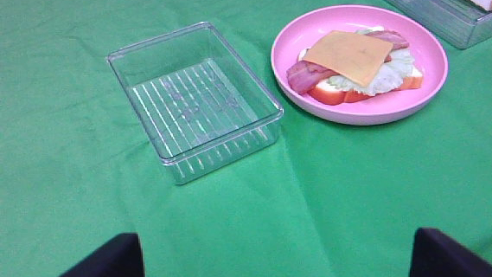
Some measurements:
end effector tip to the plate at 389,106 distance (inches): 16.1
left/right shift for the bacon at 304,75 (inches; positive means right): 1.6
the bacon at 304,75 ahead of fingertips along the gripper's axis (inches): 15.9
